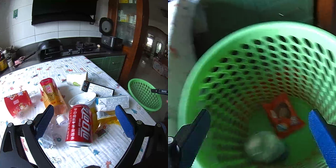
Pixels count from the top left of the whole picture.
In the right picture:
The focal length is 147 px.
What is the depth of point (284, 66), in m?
0.32
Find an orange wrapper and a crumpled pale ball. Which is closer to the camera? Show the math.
Orange wrapper: pixel (283, 115), depth ≈ 37.1 cm
Crumpled pale ball: pixel (265, 147), depth ≈ 27.3 cm
Comparison: 27.3 < 37.1
Answer: crumpled pale ball
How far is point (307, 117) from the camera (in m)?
0.36
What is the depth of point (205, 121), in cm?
10.0
